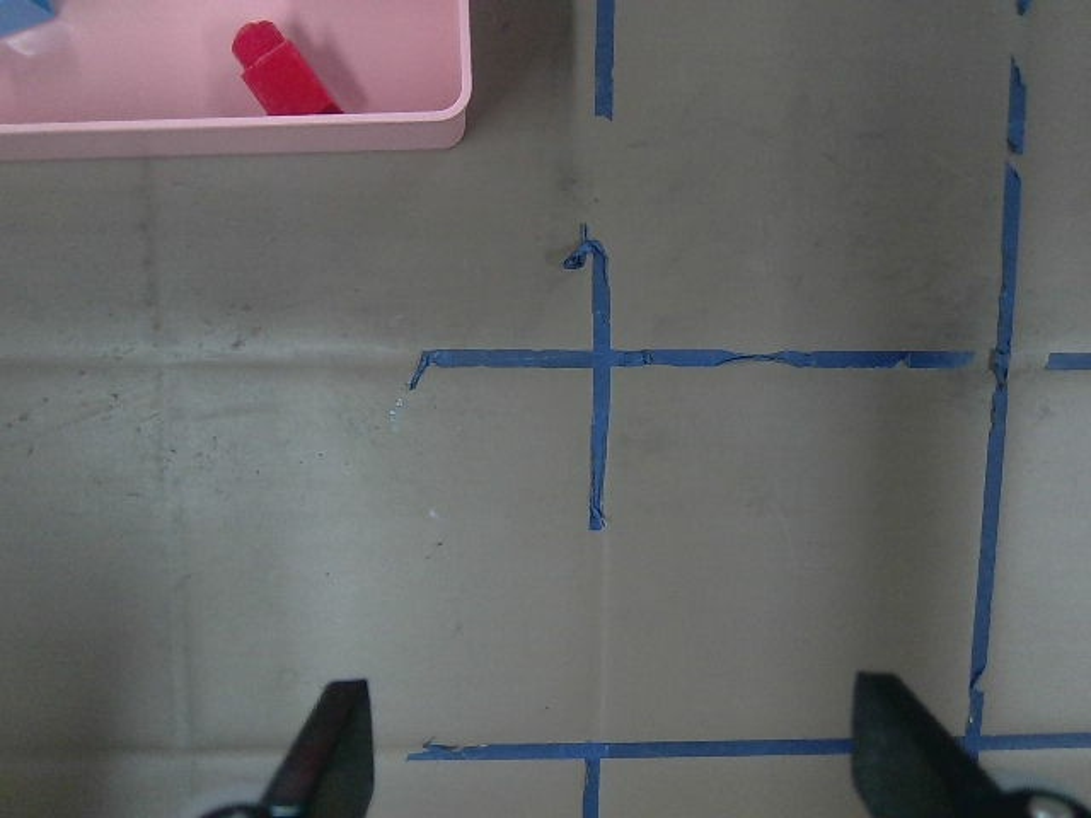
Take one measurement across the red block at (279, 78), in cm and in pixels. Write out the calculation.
Physical size ≈ 3.0 cm
Opposite edges: (256, 95), (305, 60)
Size in the image = sqrt((305 - 256)^2 + (95 - 60)^2) = 60 px
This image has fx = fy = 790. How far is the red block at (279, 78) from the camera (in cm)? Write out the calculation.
Distance = focal length * physical size / size in the image = 790 * 3.0 / 60 = 39.5 cm
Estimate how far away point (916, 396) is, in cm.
47.0
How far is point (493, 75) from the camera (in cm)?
43.9
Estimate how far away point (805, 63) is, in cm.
44.5
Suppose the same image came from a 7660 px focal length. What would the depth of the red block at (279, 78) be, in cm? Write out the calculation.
Distance = focal length * physical size / size in the image = 7660 * 3.0 / 60 = 383.0 cm
